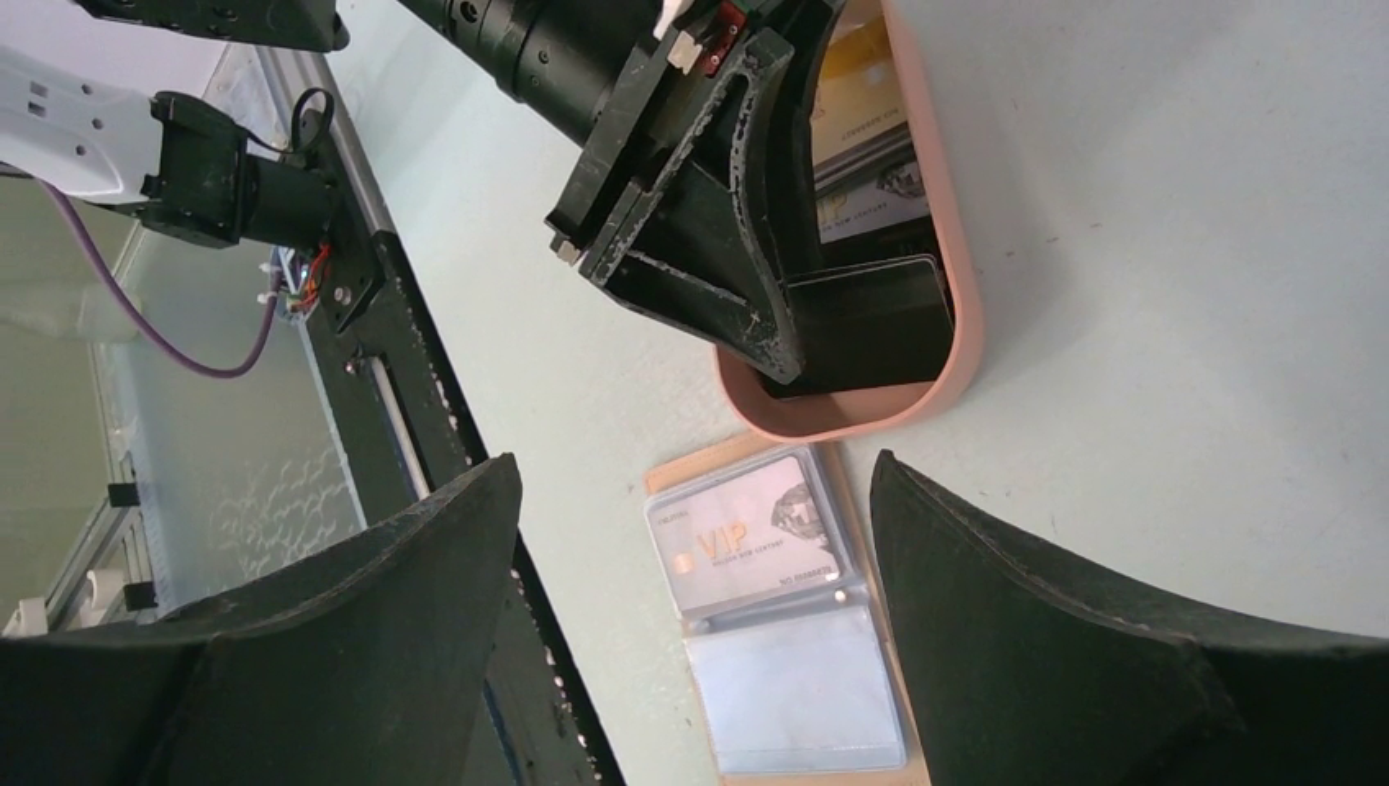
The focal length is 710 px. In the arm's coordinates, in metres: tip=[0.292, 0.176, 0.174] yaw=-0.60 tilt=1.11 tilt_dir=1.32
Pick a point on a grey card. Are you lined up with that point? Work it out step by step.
Grey card: pixel (762, 549)
Spot straight below the gripper: (927, 472)
Offset right in the image ≈ -0.070 m
Offset up in the image ≈ -0.034 m
Image right, in the arm's axes = (cos(yaw), sin(yaw)) = (cos(-0.60), sin(-0.60)) = (0.825, -0.565)
Image up, in the arm's axes = (-sin(yaw), cos(yaw)) = (0.565, 0.825)
Move = offset right * image right + offset up * image up = -0.070 * (0.825, -0.565) + (-0.034) * (0.565, 0.825) = (-0.077, 0.011) m
Goal = tip + move = (0.292, 0.176) + (-0.077, 0.011) = (0.215, 0.187) m
Length of the move = sqrt((-0.077)^2 + 0.011^2) = 0.078 m
Lined up (within 0.02 m)? 0.078 >= 0.02, so no
